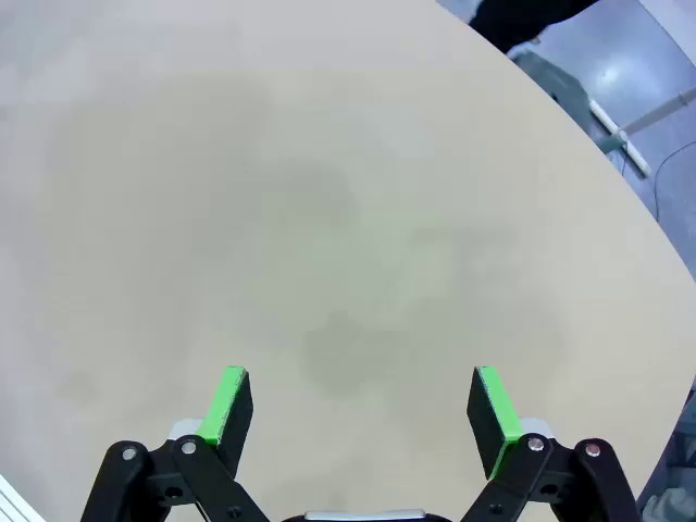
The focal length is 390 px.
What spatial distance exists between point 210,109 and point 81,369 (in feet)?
0.712

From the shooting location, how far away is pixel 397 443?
265 millimetres

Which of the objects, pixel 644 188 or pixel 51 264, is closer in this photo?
pixel 51 264

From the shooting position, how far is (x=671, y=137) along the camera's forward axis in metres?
1.572

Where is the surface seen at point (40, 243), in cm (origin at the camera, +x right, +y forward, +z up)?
(-23.8, 23.5, 2.2)

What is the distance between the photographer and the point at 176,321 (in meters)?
0.249

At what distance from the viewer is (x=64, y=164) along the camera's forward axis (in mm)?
244

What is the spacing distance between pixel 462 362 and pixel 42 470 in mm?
348

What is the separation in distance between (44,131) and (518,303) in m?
0.421

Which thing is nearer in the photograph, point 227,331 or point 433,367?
point 227,331

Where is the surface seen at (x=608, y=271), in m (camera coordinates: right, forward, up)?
(0.245, 0.317, 0.000)

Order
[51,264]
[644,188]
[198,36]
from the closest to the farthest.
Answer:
[51,264]
[198,36]
[644,188]

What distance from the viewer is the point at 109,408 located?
9.14 inches

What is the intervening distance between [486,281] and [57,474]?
1.235 ft

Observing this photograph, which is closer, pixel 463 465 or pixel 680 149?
pixel 463 465

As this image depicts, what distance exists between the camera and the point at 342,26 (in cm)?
29.7

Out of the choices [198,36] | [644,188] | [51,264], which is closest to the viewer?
[51,264]

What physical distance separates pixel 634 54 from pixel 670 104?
0.702m

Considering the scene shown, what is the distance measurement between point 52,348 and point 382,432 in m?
0.253

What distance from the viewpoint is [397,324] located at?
0.275 meters

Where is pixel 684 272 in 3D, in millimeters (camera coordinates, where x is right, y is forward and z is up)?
(398, 344, -1)

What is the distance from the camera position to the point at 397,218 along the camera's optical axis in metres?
0.285

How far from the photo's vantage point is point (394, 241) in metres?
0.282
